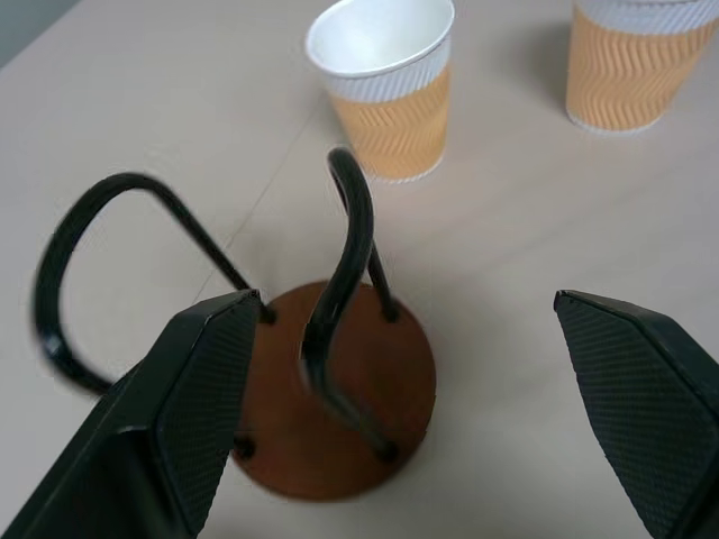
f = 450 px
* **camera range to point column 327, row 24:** 24 centimetres
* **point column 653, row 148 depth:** 25 centimetres
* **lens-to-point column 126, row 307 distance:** 27 centimetres
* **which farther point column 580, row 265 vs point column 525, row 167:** point column 525, row 167
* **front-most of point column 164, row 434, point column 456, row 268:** point column 164, row 434
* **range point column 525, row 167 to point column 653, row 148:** 7 centimetres
